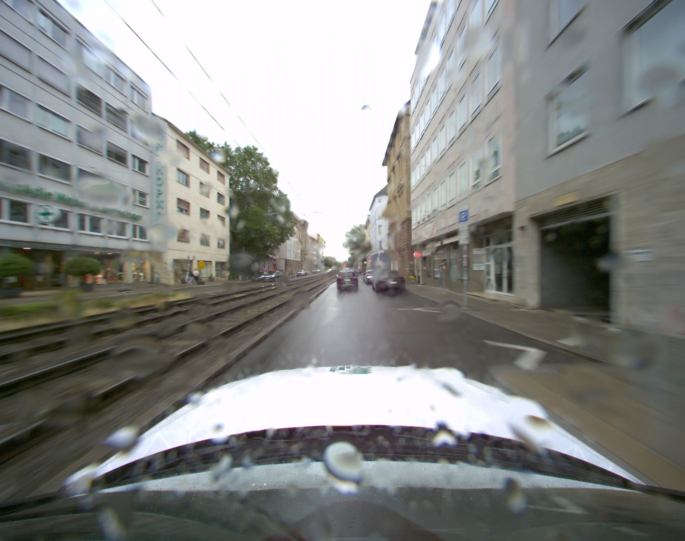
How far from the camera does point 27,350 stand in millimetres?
4747

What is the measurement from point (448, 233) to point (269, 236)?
3459cm

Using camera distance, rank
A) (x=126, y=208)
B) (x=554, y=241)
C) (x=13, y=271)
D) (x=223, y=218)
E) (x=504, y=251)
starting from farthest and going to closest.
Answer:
(x=223, y=218) → (x=126, y=208) → (x=13, y=271) → (x=504, y=251) → (x=554, y=241)

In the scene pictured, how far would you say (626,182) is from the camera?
5602mm

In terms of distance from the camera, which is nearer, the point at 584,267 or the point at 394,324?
the point at 394,324

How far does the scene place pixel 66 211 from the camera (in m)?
18.4

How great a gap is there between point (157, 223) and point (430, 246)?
87.6 feet

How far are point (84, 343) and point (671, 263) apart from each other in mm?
11888

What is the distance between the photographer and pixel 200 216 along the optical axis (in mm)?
32614

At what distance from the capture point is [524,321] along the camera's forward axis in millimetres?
6888

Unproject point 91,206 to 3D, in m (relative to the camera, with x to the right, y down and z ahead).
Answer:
(-19.88, -4.79, 19.94)

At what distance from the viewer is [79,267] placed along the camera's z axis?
17903 millimetres

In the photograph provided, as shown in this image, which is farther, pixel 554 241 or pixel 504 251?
pixel 504 251

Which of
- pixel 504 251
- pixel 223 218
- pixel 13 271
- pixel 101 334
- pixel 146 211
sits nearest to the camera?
pixel 101 334

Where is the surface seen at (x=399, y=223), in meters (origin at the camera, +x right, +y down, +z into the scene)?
(5.91, -5.07, 28.96)

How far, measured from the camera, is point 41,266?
17.9 metres

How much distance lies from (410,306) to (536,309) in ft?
13.6

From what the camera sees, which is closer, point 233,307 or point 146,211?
point 233,307

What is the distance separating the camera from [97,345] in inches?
210

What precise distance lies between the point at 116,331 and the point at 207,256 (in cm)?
3030

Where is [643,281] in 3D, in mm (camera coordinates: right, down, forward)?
(6116, 255, 5299)

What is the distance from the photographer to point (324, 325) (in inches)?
281

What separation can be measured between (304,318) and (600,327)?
749 centimetres
